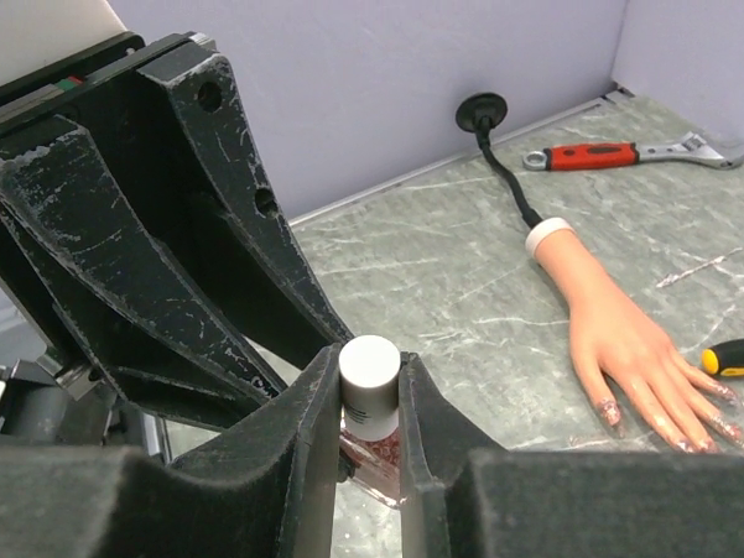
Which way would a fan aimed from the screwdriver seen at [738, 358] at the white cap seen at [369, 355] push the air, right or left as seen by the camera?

left

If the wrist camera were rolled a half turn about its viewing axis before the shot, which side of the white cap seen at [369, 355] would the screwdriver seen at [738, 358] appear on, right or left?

left

